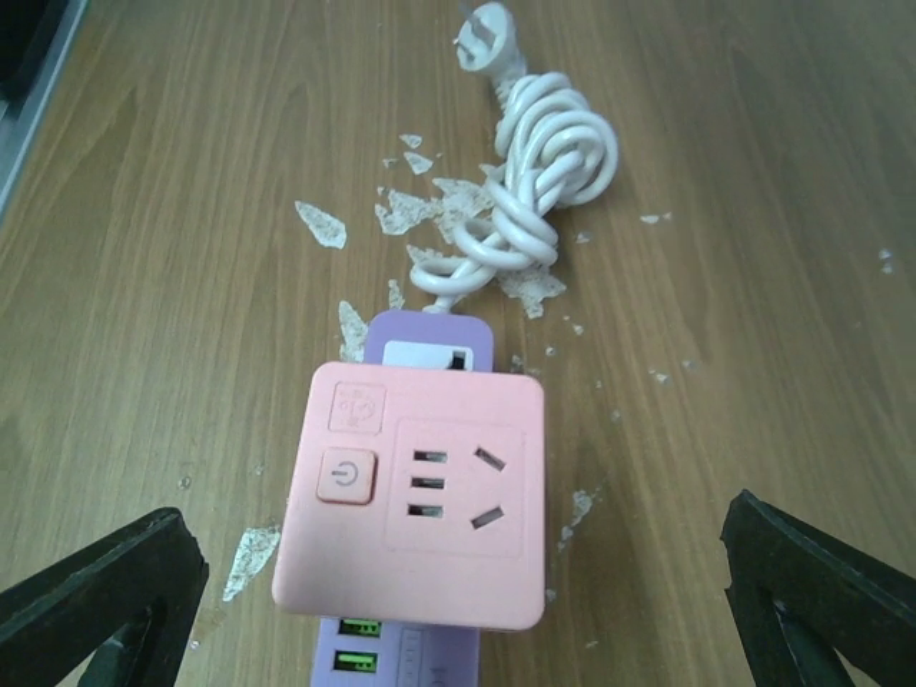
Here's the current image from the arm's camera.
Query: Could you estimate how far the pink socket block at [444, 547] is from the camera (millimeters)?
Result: Approximately 124 millimeters.
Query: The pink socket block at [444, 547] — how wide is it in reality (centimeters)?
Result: 5.8 centimeters wide.
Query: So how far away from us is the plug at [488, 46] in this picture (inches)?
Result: About 11.1 inches from the camera.
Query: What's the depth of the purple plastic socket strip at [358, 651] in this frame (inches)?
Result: About 6.5 inches from the camera.
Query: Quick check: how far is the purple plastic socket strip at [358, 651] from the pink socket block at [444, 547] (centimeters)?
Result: approx 6.8 centimeters
